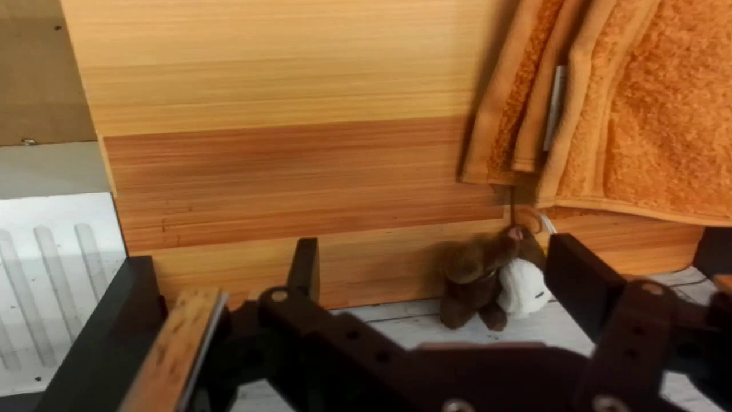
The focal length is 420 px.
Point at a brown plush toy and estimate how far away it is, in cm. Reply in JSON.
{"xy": [473, 259], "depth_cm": 20.7}
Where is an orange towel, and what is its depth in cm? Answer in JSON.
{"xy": [639, 162], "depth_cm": 20.6}
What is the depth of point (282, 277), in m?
0.23
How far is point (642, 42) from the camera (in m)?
0.19
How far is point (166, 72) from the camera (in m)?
0.18
